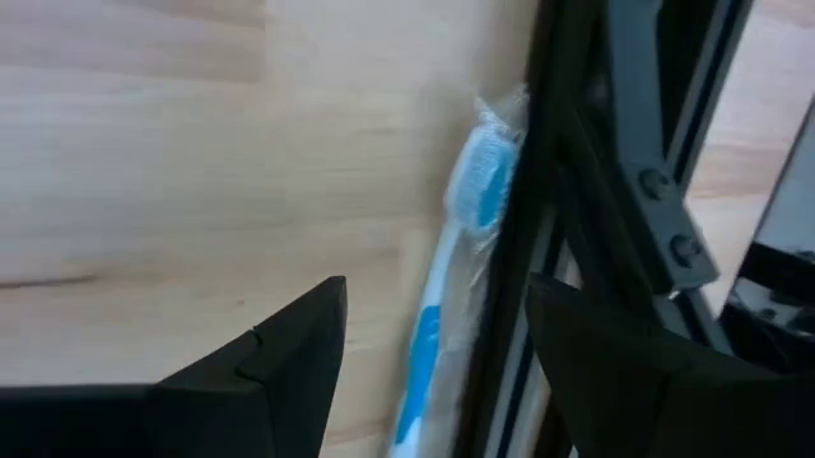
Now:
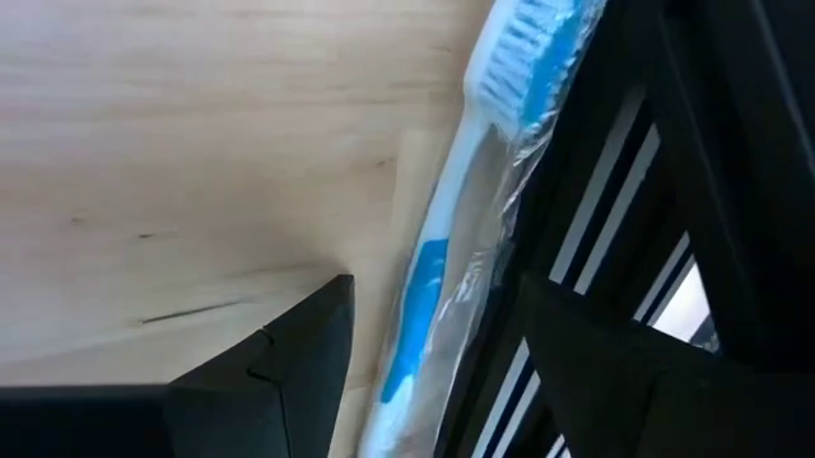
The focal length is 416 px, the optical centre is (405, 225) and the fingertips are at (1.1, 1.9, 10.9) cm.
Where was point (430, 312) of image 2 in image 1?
[431, 361]
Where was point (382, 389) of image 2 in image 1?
[396, 431]
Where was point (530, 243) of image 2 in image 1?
[500, 301]
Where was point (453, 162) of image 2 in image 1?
[440, 252]
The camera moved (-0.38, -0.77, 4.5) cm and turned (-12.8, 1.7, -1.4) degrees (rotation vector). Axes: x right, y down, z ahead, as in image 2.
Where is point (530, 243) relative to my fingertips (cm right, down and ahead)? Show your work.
In image 1: (500, 301)
Lens distortion: small
With the camera's turn undone = (500, 301) rotated by (12.8, -1.7, 1.4) degrees = (485, 209)
Disparity in x = 485 - 530 = -45 px
Pixels from centre = 485 - 405 = 80 px
Depth = (focal length * move right - pixels from centre * move ahead) / disparity = (416 * (-0.38) - 80 * 4.5) / (-45) = (-158.08 - 360) / (-45) = -518.08 / (-45) = 11.5 cm
Right of the camera = (x - centre x) * depth / focal length = (530 - 405) * 11.5 / 416 = 3.5 cm
Down from the camera = (y - centre y) * depth / focal length = (243 - 225) * 11.5 / 416 = 0.5 cm
Offset = (right, down, depth) - fingertips = (3.5, 0.5, 11.5) - (1.1, 1.9, 10.9) = (2.4, -1.4, 0.6) cm
Between the fingers? maybe
